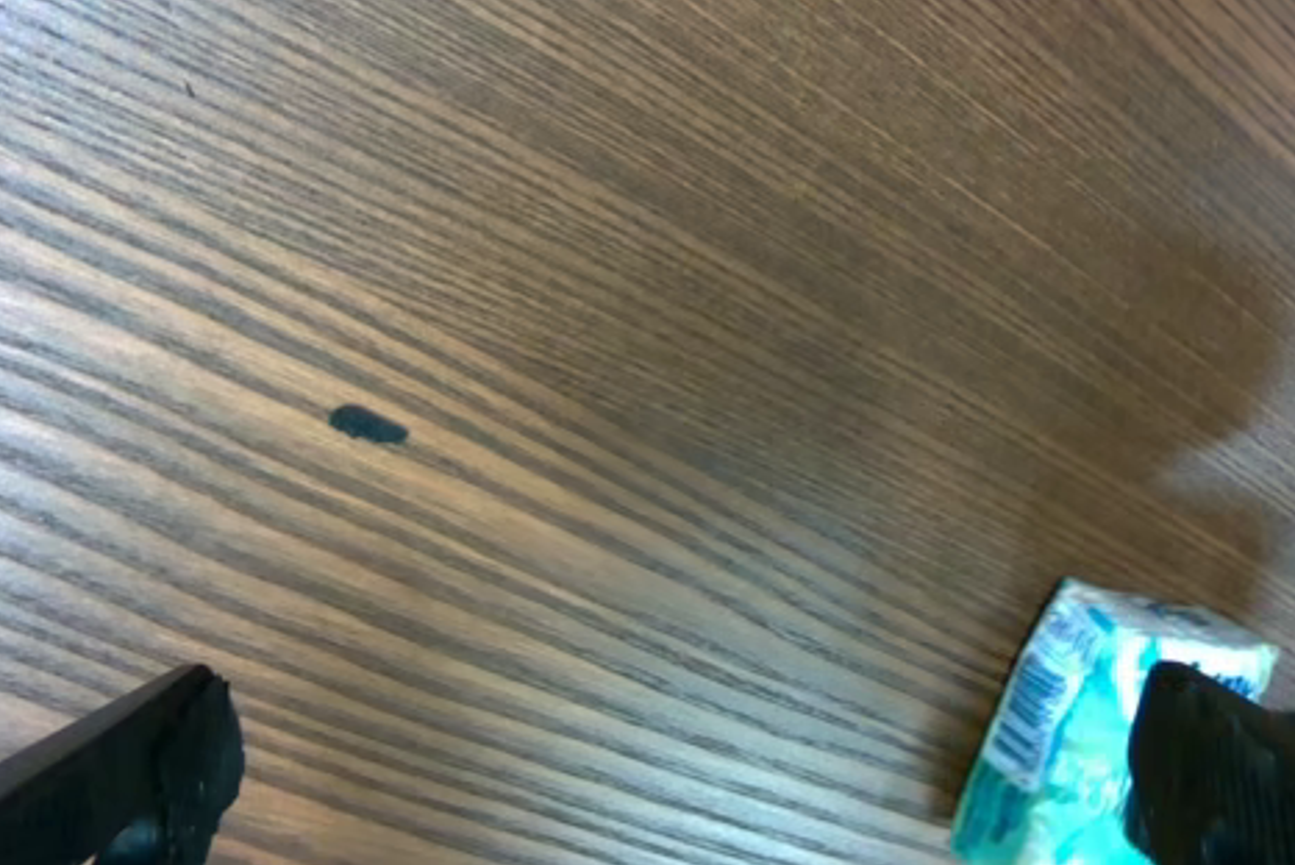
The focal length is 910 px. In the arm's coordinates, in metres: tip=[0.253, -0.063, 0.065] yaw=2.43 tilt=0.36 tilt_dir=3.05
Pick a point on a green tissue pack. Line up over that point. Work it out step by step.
Green tissue pack: at (1037, 835)
Spot straight below the gripper: (554, 473)
Error right in the image: about 0.099 m
Error up in the image: about -0.082 m
Image right, in the arm's axes = (cos(yaw), sin(yaw)) = (cos(2.43), sin(2.43)) = (-0.757, 0.653)
Image up, in the arm's axes = (-sin(yaw), cos(yaw)) = (-0.653, -0.757)
Move = error right * image right + error up * image up = 0.099 * (-0.757, 0.653) + (-0.082) * (-0.653, -0.757) = (-0.021, 0.127) m
Target = tip + move = (0.253, -0.063) + (-0.021, 0.127) = (0.232, 0.064) m
Length of the move = sqrt((-0.021)^2 + 0.127^2) = 0.129 m
Lined up to begin with (within 0.02 m)? 0.129 >= 0.02, so no
